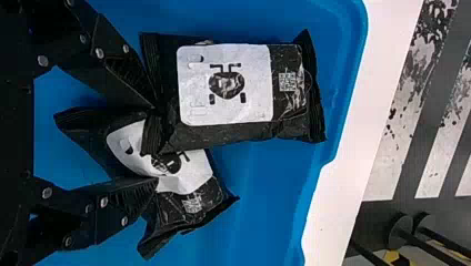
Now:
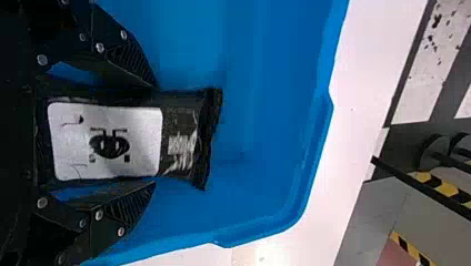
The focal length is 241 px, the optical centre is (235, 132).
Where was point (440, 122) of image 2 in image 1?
[403, 201]
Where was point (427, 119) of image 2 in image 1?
[391, 198]
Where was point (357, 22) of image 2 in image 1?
hidden
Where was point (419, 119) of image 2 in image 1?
[384, 197]
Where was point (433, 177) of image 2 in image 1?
[401, 257]
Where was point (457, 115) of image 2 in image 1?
[416, 195]
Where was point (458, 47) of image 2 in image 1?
[411, 136]
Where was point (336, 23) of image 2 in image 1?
[307, 195]
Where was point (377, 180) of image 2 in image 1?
[348, 257]
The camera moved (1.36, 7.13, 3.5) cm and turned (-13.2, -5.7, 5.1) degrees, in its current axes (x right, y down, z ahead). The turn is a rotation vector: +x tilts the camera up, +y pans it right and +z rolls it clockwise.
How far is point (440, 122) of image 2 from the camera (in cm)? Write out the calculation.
Match in image 1: (403, 201)
Lens distortion: small
Corrected for the turn = (403, 201) rotated by (13.2, 5.7, -5.1) degrees = (438, 130)
Disparity in y = 130 - 122 = 8 px, too small to triangulate
Depth by eye: about 181.6 cm
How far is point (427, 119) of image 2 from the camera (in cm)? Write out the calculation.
Match in image 1: (391, 198)
Lens distortion: small
Corrected for the turn = (391, 198) rotated by (13.2, 5.7, -5.1) degrees = (425, 128)
Disparity in y = 128 - 119 = 9 px, too small to triangulate
Depth by eye: about 172.9 cm
